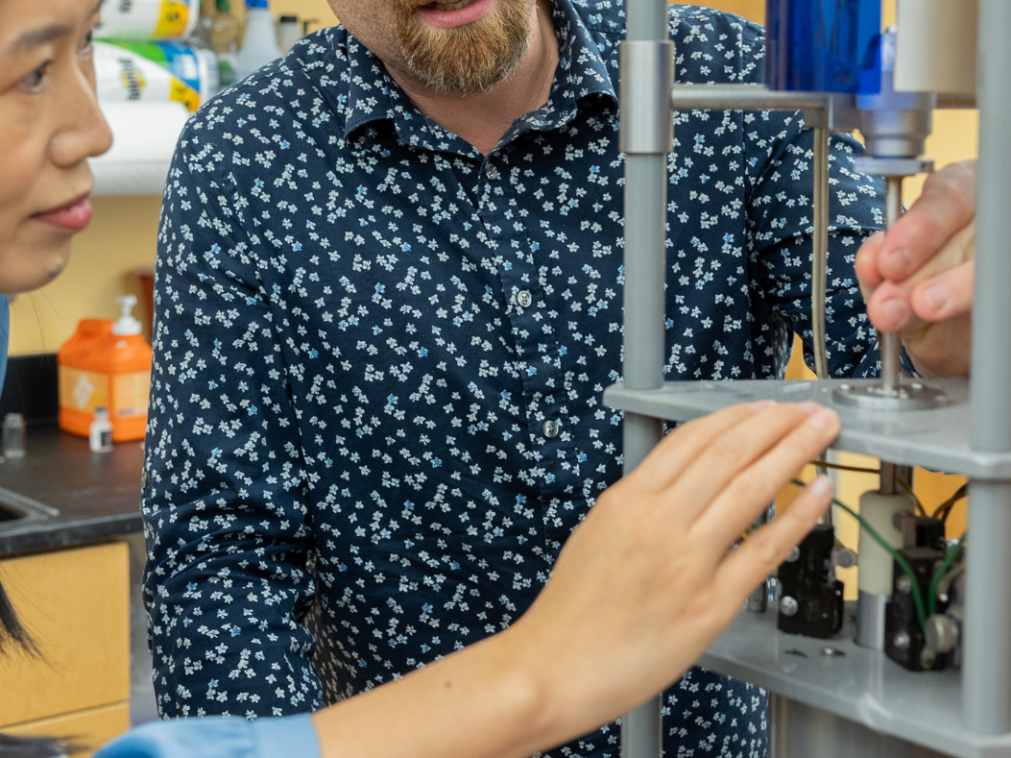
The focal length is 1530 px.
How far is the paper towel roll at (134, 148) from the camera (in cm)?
218.8
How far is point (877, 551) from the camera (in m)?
0.721
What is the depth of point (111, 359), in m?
2.418
